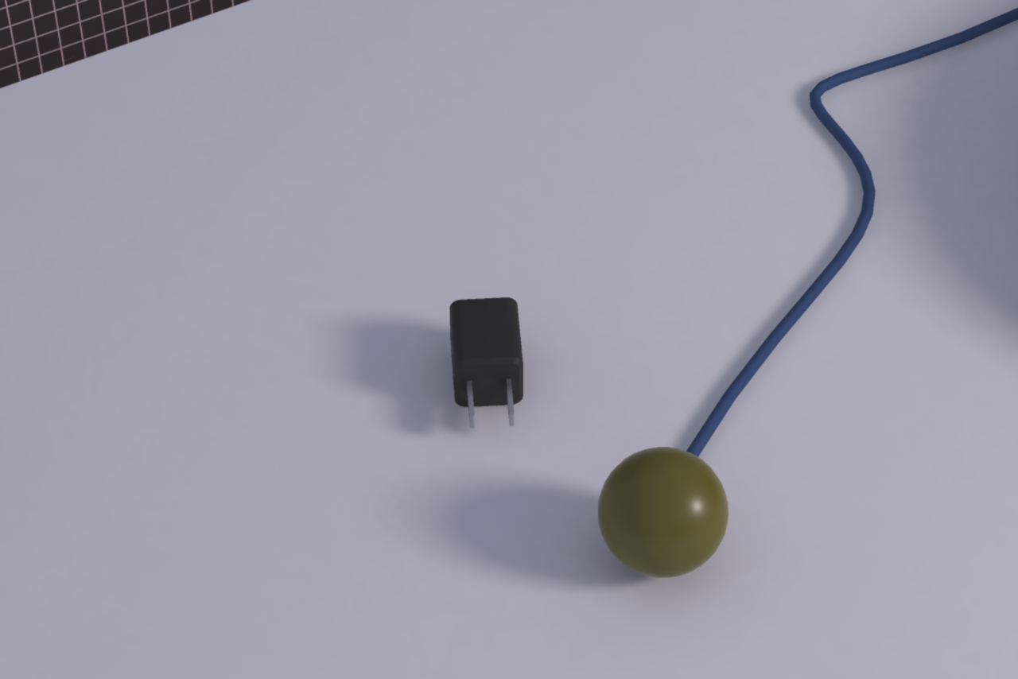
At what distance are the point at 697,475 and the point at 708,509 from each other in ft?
0.04

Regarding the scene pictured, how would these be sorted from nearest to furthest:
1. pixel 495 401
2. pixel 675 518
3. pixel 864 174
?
pixel 675 518 → pixel 495 401 → pixel 864 174

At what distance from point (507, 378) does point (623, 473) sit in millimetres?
71

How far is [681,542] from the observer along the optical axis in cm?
74.6

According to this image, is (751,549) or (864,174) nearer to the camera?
(751,549)

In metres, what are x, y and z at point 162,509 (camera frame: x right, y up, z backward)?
(-0.109, -0.054, -0.791)

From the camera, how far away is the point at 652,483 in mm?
747

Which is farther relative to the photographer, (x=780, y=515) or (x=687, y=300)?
(x=687, y=300)

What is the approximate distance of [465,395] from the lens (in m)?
0.81

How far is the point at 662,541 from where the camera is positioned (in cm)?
74.6

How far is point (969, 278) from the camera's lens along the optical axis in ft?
2.83

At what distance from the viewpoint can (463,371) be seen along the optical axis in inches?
31.78

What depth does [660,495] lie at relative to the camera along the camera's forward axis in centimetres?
74.5

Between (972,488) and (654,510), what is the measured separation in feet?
0.38

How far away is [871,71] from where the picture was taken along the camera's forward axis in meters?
0.94

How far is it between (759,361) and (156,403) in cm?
19.9

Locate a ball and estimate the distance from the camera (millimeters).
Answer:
[662, 512], 744 millimeters

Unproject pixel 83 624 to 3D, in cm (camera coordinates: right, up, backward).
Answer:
(-12.9, -8.6, -75.9)
